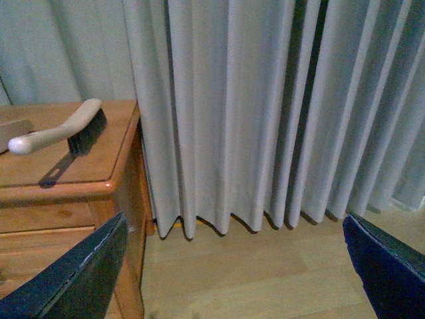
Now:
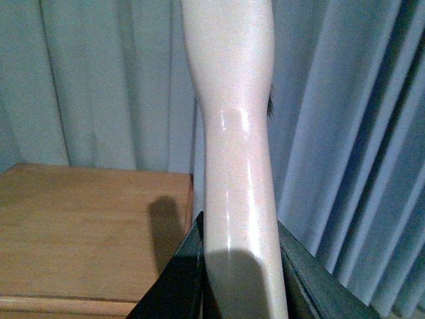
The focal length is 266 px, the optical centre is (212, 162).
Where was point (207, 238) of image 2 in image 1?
moved
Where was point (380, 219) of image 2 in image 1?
[325, 123]
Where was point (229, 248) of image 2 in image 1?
out of view
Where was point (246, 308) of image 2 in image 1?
out of view
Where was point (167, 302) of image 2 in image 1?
on the gripper
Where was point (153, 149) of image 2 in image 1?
[93, 76]
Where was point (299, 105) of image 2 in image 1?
out of view
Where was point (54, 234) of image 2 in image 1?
out of view
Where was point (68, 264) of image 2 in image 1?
out of view
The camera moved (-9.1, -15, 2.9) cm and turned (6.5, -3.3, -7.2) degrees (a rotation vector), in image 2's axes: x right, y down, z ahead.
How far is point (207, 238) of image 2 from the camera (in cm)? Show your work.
Same point in image 1: it moved, so can't triangulate
Depth ≈ 7.8 cm
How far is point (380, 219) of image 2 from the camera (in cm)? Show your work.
Same point in image 1: (325, 123)
Lens distortion: small
Corrected for the turn = (325, 123) rotated by (-6.5, 3.3, 7.2) degrees = (345, 168)
Disparity in y = 168 - 219 = -51 px
Pixels from centre = 168 - 162 = 6 px
Depth = (focal length * move down - pixels from centre * move ahead) / disparity = (266 * (-15) - 6 * 2.9) / (-51) = (-3990 - 17.4) / (-51) = -4007.4 / (-51) = 78.6 cm
